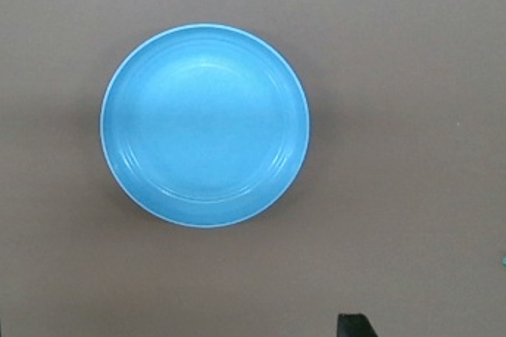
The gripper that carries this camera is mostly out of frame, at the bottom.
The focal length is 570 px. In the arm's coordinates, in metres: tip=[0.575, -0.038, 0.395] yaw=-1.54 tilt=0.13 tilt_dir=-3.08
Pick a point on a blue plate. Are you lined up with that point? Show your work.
Blue plate: pixel (206, 112)
Going straight down, the gripper lands at: (193, 86)
Error right in the picture ≈ 0.012 m
Error up in the picture ≈ -0.026 m
Picture right, in the arm's axes = (cos(yaw), sin(yaw)) = (cos(-1.54), sin(-1.54)) = (0.031, -1.000)
Picture up, in the arm's axes = (-sin(yaw), cos(yaw)) = (1.000, 0.031)
Move = error right × picture right + error up × picture up = 0.012 × (0.031, -1.000) + (-0.026) × (1.000, 0.031) = (-0.026, -0.013) m
Goal = tip + move = (0.575, -0.038) + (-0.026, -0.013) = (0.549, -0.051) m
Length of the move = √((-0.026)² + (-0.013)²) = 0.029 m
Lined up (within 0.02 m)? 0.029 ≥ 0.02, so no
